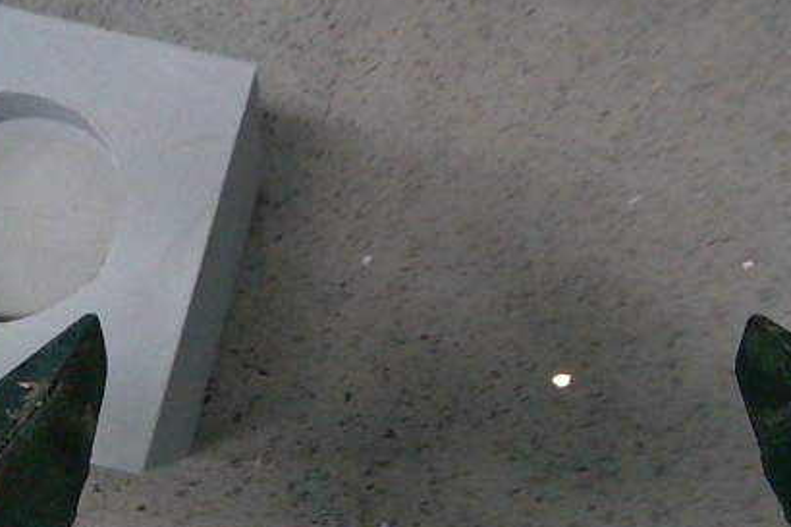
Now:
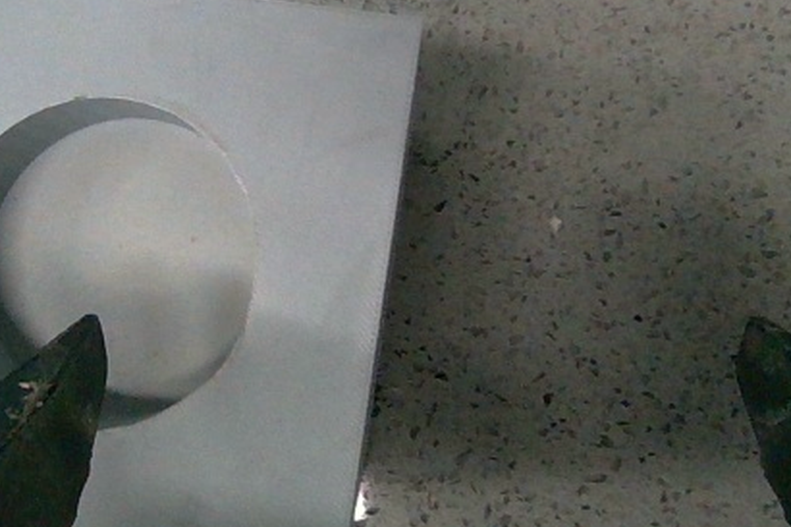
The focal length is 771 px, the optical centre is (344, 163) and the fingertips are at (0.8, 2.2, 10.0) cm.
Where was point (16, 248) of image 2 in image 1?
out of view
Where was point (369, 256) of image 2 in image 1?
[197, 224]
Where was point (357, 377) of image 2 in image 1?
[176, 312]
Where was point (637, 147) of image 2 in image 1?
[434, 206]
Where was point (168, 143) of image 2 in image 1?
[65, 137]
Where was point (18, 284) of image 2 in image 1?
out of view
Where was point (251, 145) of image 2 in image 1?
[126, 136]
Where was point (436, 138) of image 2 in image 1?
[280, 185]
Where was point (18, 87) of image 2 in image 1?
out of view
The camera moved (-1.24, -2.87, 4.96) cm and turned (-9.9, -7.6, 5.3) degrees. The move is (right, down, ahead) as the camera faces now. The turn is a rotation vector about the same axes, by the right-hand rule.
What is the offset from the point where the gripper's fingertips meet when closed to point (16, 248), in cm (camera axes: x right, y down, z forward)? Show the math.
In image 1: out of view, so can't triangulate
Depth by eye ≈ 12.7 cm
Right of the camera = (x - centre x) × depth / focal length = (16 - 344) × 12.7 / 771 = -5.4 cm
Down from the camera = (y - centre y) × depth / focal length = (248 - 163) × 12.7 / 771 = 1.4 cm
Offset = (right, down, depth) - fingertips = (-5.4, 1.4, 12.7) - (0.8, 2.2, 10.0) = (-6.2, -0.8, 2.7) cm
If I closed now, would that point be between the fingertips? no
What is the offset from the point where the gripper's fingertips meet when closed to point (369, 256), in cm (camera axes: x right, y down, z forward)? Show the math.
In image 1: (197, 224)
Lens distortion: small
With the camera's turn undone = (197, 224) rotated by (9.9, 7.6, -5.3) degrees = (301, 99)
Parallax in y = 99 - 256 = -157 px
Pixels from centre = 99 - 163 = -64 px
Depth = (focal length × move down - pixels from centre × move ahead) / parallax = (771 × (-2.87) - (-64) × 4.96) / (-157) = (-2212.77 - (-317.44)) / (-157) = -1895.33 / (-157) = 12.1 cm
Right of the camera = (x - centre x) × depth / focal length = (369 - 344) × 12.1 / 771 = 0.4 cm
Down from the camera = (y - centre y) × depth / focal length = (256 - 163) × 12.1 / 771 = 1.5 cm
Offset = (right, down, depth) - fingertips = (0.4, 1.5, 12.1) - (0.8, 2.2, 10.0) = (-0.4, -0.7, 2.1) cm
If I closed now, would that point be between the fingertips? no
